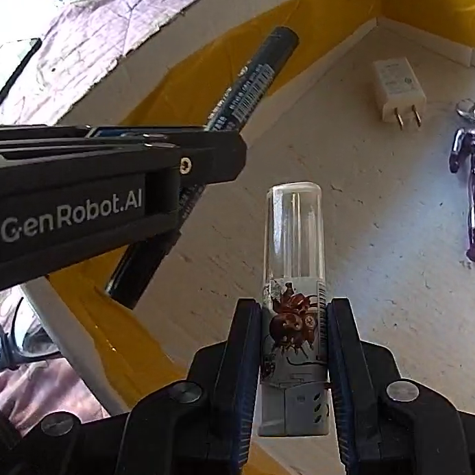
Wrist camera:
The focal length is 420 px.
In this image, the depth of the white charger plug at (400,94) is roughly 0.269 meters.
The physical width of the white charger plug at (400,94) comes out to 0.033 meters.
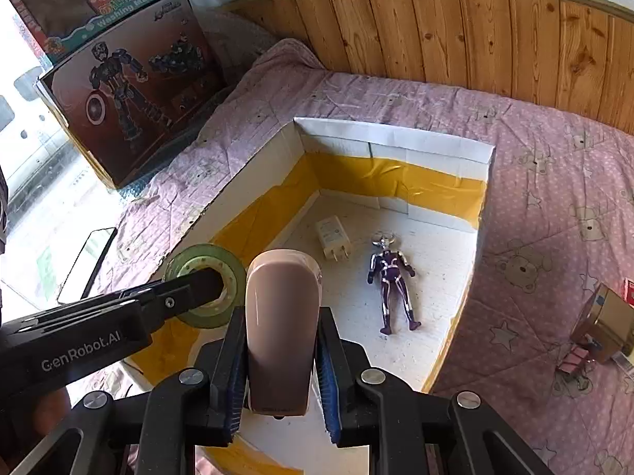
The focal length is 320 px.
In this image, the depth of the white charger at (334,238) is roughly 0.349 meters.
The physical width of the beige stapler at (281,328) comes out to 0.022 meters.
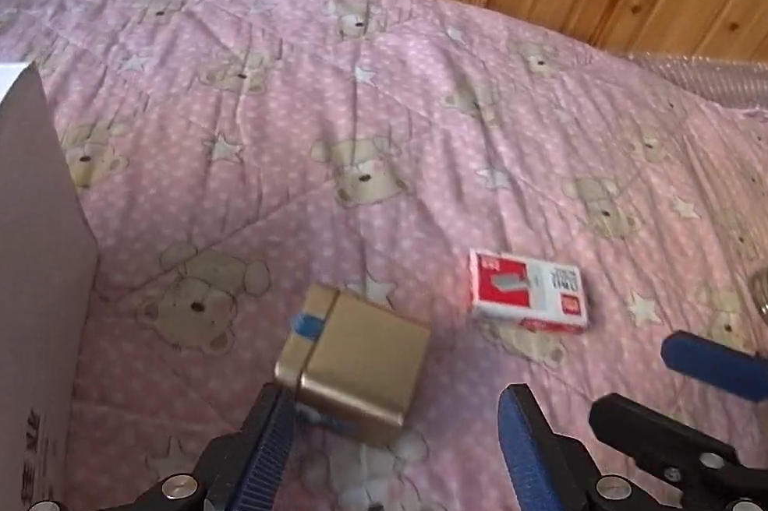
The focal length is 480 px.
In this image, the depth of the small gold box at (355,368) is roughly 0.176 meters.
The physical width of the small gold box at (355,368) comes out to 0.051 meters.
